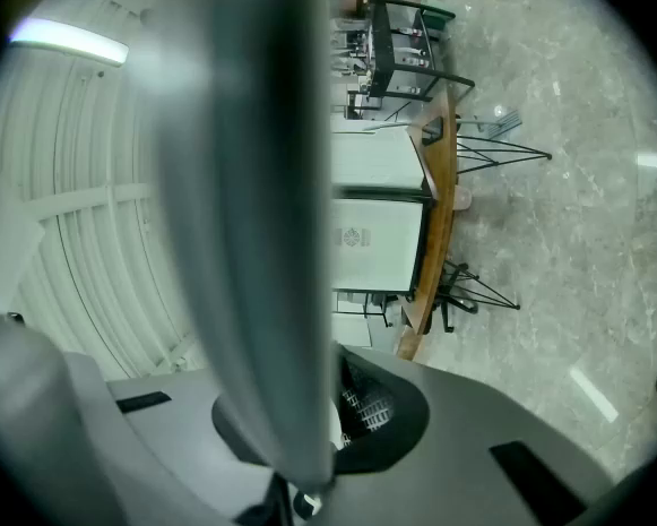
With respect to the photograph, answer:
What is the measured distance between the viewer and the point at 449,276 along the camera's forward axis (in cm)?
137.6

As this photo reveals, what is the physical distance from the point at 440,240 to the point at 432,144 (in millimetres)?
388

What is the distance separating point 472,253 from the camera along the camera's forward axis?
46.30 inches

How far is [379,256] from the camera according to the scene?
0.878m

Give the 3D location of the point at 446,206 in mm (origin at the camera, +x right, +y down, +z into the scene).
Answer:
(401, -190, 501)

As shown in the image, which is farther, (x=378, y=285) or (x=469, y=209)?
(x=469, y=209)

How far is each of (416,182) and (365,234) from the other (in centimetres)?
36.4

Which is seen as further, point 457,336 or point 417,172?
point 457,336

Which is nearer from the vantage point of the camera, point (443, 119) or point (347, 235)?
point (443, 119)

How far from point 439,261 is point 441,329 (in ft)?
4.744

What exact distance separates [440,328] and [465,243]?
2.997 ft

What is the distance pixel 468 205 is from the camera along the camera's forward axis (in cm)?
117.3

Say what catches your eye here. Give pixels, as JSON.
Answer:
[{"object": "shelf", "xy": [383, 48]}]

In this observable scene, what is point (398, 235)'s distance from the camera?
2.721 feet

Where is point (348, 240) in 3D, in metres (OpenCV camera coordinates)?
(0.105, -0.116, 0.866)

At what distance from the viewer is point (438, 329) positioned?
5.317ft

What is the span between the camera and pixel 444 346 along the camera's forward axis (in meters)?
1.441

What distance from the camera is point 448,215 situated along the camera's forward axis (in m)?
0.506
